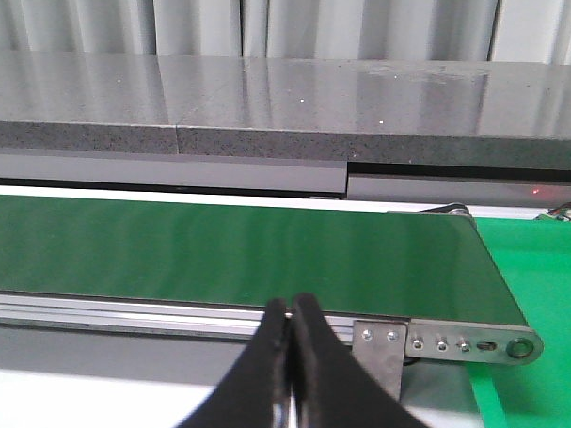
(1) Any idea how far pixel (436, 206) is from pixel (502, 229) in inches?
Solution: approx. 5.1 inches
(2) What is the distance between the camera and pixel (9, 331) in inches?
Solution: approx. 15.5 inches
(3) What depth would a depth sensor at the camera report for pixel (502, 229) in inches?
Solution: approx. 19.6 inches
(4) Estimate how far from the lens pixel (197, 56) is. Use inches.
Solution: approx. 46.0 inches
(5) Depth to pixel (568, 414), please. Use inches.
Solution: approx. 12.4 inches
(6) Find the depth of pixel (436, 206). Use inches.
Solution: approx. 24.5 inches
(7) in the picture how much farther away pixel (283, 124) is than pixel (52, 294)
Use inches.
Solution: approx. 11.5 inches
